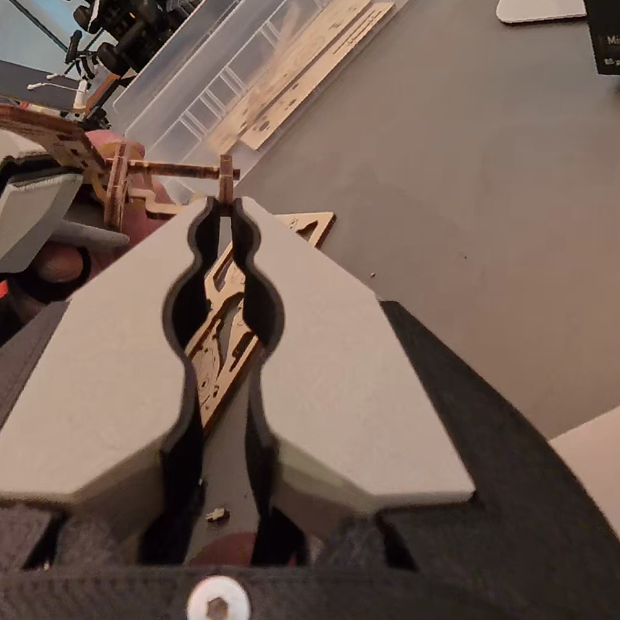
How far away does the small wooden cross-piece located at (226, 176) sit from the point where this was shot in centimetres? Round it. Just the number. 14
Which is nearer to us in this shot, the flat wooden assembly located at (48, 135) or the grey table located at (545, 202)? flat wooden assembly
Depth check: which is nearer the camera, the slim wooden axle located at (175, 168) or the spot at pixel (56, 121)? spot at pixel (56, 121)
